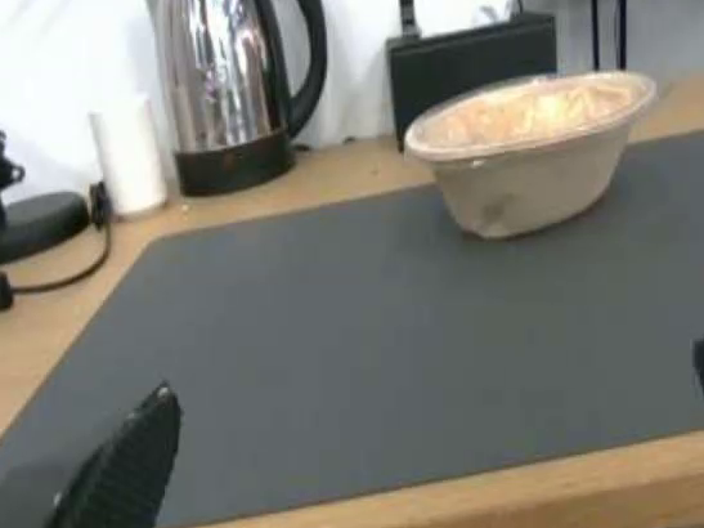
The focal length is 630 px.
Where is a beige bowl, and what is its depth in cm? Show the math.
Pixel: (529, 148)
Endpoints: (436, 184), (646, 114)
Span in the image = √((646 − 436)² + (184 − 114)²) = 221 px
True span ≈ 15.5 cm
Depth = focal length × true span ÷ span in the image = 630 × 15.5 ÷ 221 = 44.2 cm
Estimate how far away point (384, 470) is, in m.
0.277
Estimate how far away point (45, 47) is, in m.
0.824
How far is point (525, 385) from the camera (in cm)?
31.4
